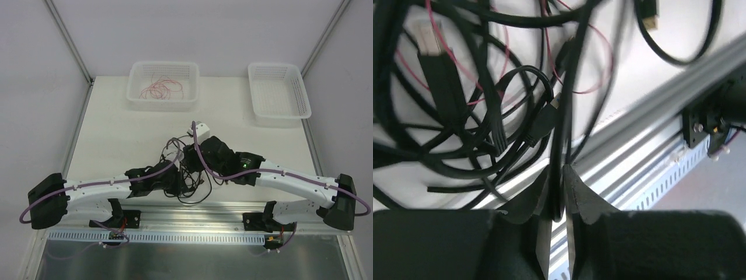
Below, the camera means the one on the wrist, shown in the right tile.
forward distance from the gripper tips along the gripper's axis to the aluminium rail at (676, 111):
14.8 cm
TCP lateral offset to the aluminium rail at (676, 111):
16.8 cm to the right
